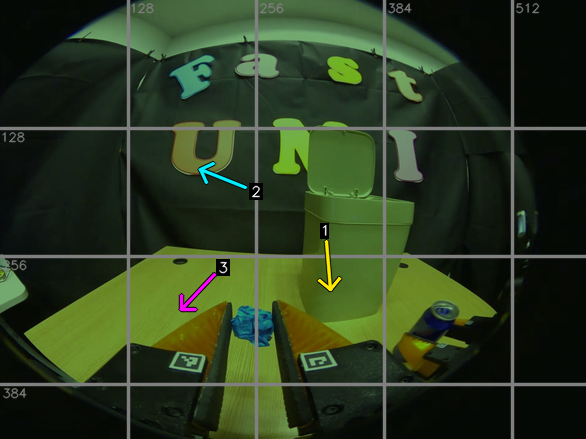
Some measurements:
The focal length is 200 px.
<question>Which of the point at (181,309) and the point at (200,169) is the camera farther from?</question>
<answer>the point at (200,169)</answer>
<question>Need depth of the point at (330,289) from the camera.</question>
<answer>~0.313 m</answer>
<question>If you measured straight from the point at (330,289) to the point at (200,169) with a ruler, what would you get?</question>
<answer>~0.665 m</answer>
